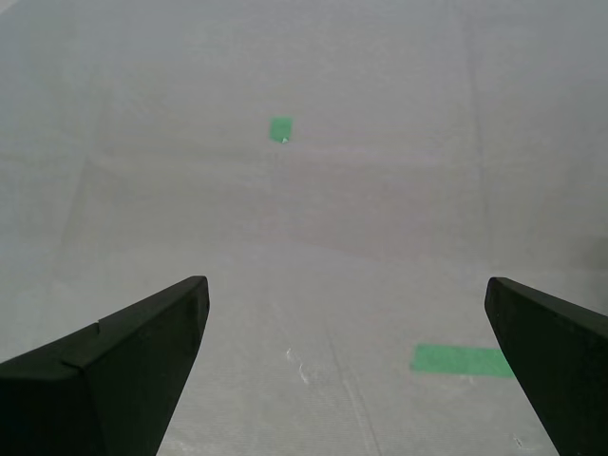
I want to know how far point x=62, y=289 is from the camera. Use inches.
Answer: 11.0 inches
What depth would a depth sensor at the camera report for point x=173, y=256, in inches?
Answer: 11.3 inches
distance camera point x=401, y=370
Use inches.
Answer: 10.1 inches
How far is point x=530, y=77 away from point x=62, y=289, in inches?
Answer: 16.9 inches
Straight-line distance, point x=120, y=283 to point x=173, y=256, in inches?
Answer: 1.7 inches
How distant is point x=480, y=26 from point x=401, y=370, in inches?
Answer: 12.7 inches
